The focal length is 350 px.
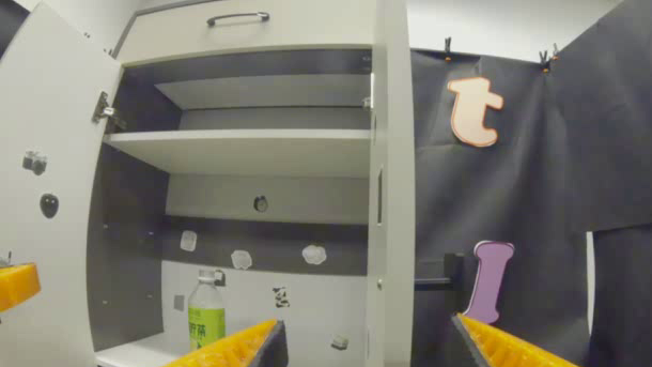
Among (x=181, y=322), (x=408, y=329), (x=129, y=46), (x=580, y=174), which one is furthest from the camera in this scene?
(x=580, y=174)

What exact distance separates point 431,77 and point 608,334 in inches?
43.52

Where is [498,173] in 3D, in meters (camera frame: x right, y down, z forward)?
(0.535, -0.035, 0.965)

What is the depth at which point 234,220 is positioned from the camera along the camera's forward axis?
2.338ft

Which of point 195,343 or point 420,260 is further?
point 420,260

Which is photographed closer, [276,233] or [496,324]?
[276,233]

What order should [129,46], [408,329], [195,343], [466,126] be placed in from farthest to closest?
[466,126] > [129,46] > [195,343] > [408,329]

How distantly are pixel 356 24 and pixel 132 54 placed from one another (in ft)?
1.41

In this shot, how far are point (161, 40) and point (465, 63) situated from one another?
3.312 ft

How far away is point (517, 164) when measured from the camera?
0.95m

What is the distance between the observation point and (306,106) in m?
0.76

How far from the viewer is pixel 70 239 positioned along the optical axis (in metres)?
0.44

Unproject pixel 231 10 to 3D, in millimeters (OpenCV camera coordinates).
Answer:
(-187, -369, 551)

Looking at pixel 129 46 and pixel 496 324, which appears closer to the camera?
pixel 129 46

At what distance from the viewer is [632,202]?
0.59 m

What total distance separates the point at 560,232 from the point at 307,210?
78.6 cm

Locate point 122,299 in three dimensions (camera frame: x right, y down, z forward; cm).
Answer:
(-41.6, 25.7, 56.0)

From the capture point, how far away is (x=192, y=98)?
722 mm

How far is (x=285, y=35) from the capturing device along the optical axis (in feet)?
1.70

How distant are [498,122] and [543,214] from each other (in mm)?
376

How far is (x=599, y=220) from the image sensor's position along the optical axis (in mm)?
724

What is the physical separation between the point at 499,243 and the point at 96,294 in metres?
1.02

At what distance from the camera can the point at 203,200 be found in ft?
2.40
